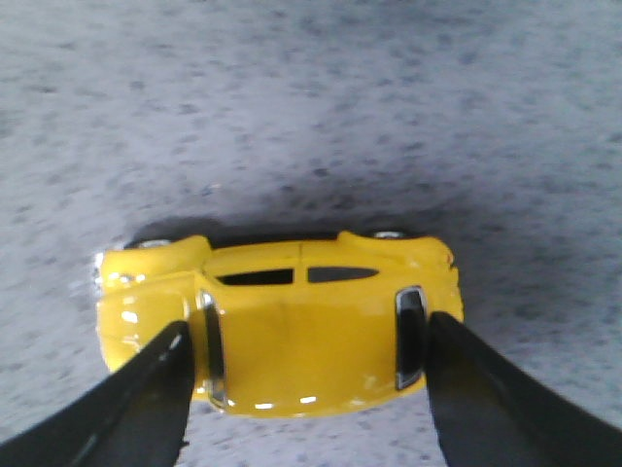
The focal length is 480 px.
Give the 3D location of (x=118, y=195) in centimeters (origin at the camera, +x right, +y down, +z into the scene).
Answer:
(-5.9, -0.8, 14.8)

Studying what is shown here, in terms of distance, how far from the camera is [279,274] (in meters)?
0.12

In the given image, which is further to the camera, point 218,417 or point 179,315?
point 218,417

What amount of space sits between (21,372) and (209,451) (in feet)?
0.22

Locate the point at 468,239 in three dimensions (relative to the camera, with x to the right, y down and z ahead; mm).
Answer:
(50, 5, 150)

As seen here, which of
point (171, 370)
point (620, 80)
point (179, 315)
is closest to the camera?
point (171, 370)

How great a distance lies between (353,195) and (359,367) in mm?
56

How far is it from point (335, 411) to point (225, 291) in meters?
0.04

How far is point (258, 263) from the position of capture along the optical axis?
0.12m

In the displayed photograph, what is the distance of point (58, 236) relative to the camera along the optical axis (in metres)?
0.15

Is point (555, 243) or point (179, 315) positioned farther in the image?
point (555, 243)

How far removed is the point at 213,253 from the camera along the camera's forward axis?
0.425 ft

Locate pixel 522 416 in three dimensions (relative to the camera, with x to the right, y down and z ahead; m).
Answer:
(0.032, 0.029, 0.072)

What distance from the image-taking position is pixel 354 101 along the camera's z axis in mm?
144

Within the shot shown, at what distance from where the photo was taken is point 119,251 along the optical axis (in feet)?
0.42

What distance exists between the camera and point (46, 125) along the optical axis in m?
0.15

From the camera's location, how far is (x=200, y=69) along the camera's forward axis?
0.470 feet

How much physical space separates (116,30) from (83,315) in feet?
0.29

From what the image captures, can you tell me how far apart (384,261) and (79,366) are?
10.6cm

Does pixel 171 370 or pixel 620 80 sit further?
pixel 620 80

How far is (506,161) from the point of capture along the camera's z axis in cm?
14.7

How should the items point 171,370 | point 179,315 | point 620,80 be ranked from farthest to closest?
1. point 620,80
2. point 179,315
3. point 171,370

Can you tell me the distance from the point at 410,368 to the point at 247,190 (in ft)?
0.23
